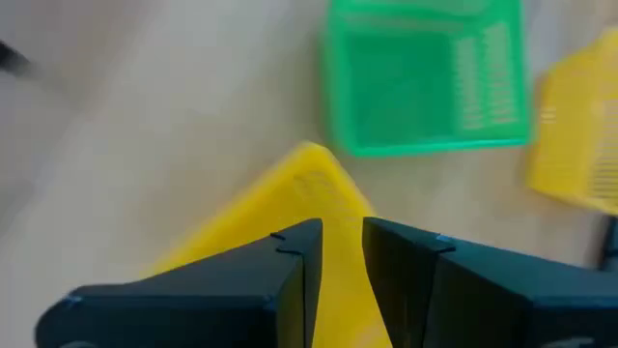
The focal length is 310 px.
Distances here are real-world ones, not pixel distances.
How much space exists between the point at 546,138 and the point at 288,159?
0.251 meters

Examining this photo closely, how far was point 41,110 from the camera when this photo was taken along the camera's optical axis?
0.575 feet

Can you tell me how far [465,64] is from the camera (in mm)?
276

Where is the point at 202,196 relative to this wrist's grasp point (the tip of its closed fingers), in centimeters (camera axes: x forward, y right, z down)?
(10.0, -8.3, -0.5)

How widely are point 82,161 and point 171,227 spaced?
6.4 centimetres

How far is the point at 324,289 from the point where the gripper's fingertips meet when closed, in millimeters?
150

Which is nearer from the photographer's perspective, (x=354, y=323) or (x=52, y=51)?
(x=52, y=51)

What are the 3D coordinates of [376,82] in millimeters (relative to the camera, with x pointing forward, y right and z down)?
(261, 54, -78)

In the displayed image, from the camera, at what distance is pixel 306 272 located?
2.62 inches

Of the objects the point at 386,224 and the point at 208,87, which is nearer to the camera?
the point at 386,224

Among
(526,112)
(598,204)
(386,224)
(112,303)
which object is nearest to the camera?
(112,303)

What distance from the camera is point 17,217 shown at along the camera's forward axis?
172 mm

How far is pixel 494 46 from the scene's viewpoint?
25.4 cm

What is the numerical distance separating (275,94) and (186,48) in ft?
0.215

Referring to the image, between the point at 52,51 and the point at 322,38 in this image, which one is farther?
the point at 322,38

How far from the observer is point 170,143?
202mm

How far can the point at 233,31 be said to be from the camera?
8.49 inches

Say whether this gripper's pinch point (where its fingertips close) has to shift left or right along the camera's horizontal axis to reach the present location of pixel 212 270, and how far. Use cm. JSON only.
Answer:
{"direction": "left", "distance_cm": 2.7}

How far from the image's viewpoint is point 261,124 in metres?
0.225

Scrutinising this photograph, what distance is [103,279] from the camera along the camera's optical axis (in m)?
0.189

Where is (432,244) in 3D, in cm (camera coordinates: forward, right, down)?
(6.8, 2.7, 1.5)

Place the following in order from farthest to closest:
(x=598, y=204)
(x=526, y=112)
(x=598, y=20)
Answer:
1. (x=598, y=20)
2. (x=598, y=204)
3. (x=526, y=112)

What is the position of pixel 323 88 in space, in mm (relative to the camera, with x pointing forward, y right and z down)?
(243, 10, -68)

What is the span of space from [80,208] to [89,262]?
3.3cm

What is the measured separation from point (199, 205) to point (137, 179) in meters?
0.041

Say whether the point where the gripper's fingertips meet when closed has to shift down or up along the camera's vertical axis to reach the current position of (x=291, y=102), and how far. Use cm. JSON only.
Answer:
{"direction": "up", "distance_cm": 7.4}

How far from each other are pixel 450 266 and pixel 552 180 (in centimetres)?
29.3
